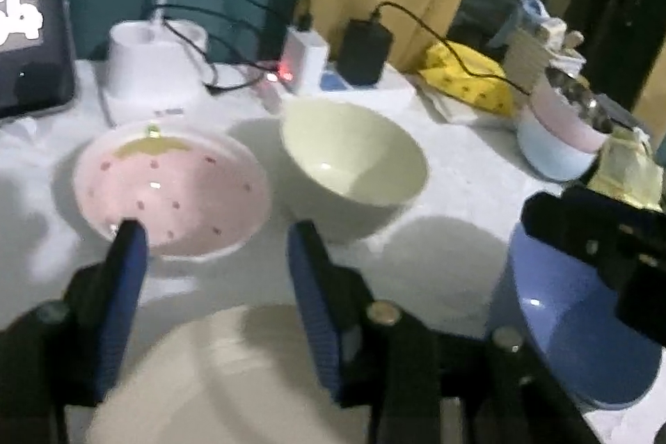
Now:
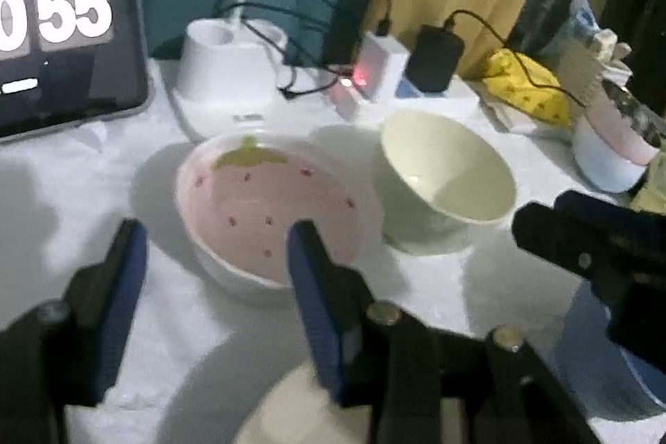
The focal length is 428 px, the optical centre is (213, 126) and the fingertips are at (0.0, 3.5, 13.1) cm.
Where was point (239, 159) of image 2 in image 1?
[145, 147]
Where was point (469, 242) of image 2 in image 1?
[372, 226]
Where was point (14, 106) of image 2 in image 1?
out of view
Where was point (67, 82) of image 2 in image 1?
[1, 82]
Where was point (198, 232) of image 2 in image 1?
[107, 214]
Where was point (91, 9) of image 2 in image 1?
[22, 16]
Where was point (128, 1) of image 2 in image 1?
[56, 8]
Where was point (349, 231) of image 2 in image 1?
[246, 214]
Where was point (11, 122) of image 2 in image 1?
out of view
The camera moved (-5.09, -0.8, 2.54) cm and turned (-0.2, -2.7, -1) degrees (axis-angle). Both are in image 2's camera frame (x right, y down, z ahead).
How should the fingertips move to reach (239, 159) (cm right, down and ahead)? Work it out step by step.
In image 1: (145, 147)
Lens distortion: small
With the camera's turn undone = (145, 147) rotated by (0.2, 2.7, 1) degrees = (165, 144)
Parallax in x = 165 - 239 = -74 px
Pixels from centre = 165 - 213 = -48 px
Depth = (focal length · move right - pixels from centre · move ahead) / parallax = (428 · (-5.09) - (-48) · 2.54) / (-74) = (-2178.52 - (-121.92)) / (-74) = -2056.6 / (-74) = 27.8 cm
Right of the camera = (x - centre x) · depth / focal length = (239 - 213) · 27.8 / 428 = 1.7 cm
Down from the camera = (y - centre y) · depth / focal length = (159 - 126) · 27.8 / 428 = 2.1 cm
Offset = (right, down, depth) - fingertips = (1.7, 2.1, 27.8) - (0.0, 3.5, 13.1) = (1.7, -1.4, 14.7) cm
Between the fingers? no
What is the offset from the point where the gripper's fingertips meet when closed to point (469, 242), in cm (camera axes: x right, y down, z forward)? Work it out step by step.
In image 1: (372, 226)
Lens distortion: too large to triangulate
Depth ≈ 24.5 cm
Right of the camera ≈ 17.4 cm
Down from the camera ≈ 7.9 cm
Offset = (right, down, depth) - fingertips = (17.4, 7.9, 24.5) - (0.0, 3.5, 13.1) = (17.4, 4.4, 11.4) cm
Between the fingers? no
